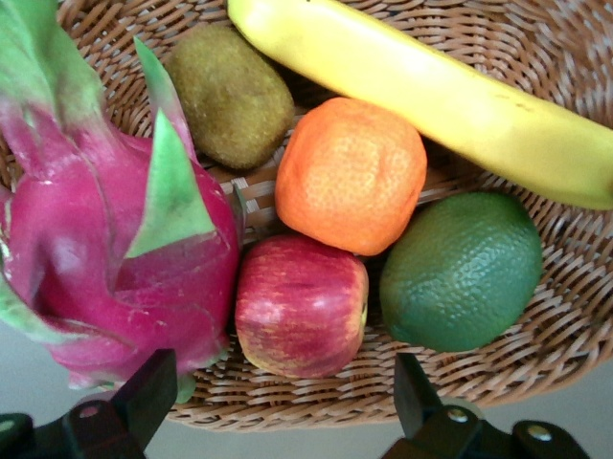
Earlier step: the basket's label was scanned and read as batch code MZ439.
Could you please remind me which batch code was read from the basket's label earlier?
The batch code read earlier was MZ439.
In this picture, how far from the camera is point (514, 61)?
19.6 cm
What is the true 3D distance from the apple near (301, 307) to point (529, 61)?
17.5 cm
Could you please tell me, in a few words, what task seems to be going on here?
Picking fruit from a basket, apparently.
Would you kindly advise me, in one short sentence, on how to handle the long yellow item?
Please grip it gently around the middle so that it isn't squashed or bruised.
Is the green fruit near (463, 271) less than 20 cm out from the lens? Write 1 for yes and 0 for no.
1
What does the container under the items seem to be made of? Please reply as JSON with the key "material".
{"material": "wicker"}
